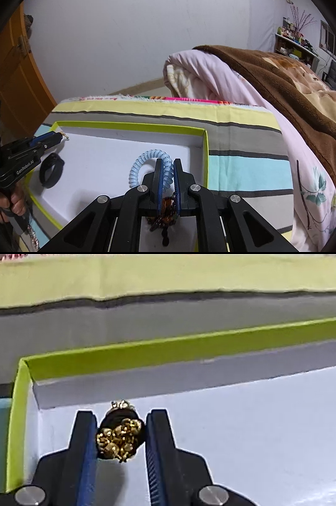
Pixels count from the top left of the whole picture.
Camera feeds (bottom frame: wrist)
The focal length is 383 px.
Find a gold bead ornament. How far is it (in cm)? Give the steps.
Position in the image: (121, 435)
Endpoints: (116, 460), (126, 400)
Apparent size = √((126 - 116)² + (460 - 400)²) = 61 px
True size ≈ 2.1 cm
Distance = focal length · true size / apparent size = 383 · 2.1 / 61 = 13.2 cm
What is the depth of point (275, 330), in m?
0.150
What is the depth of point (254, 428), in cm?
15.1
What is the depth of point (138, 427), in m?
0.129
